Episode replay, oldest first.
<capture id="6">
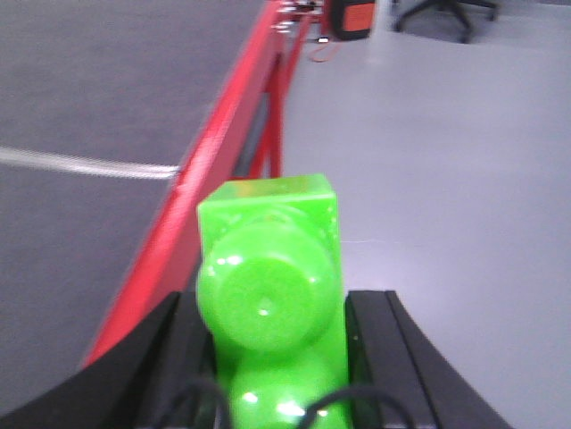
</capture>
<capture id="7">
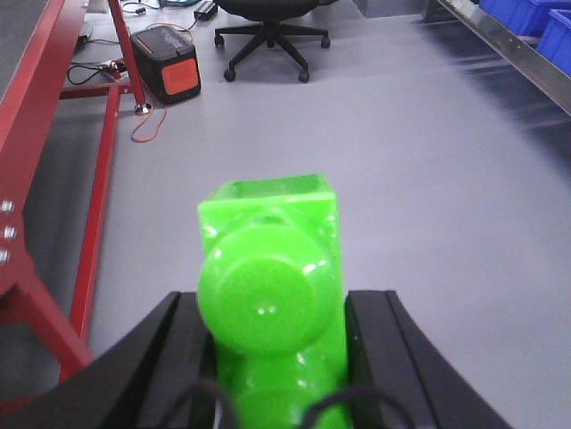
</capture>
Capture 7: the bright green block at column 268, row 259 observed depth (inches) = 3.5
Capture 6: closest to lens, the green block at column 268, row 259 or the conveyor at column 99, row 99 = green block
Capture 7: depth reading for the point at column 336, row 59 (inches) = 96.1
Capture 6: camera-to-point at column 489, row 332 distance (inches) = 52.6
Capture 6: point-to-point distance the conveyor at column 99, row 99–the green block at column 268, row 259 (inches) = 31.1
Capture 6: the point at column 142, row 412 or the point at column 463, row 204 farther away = point at column 463, row 204
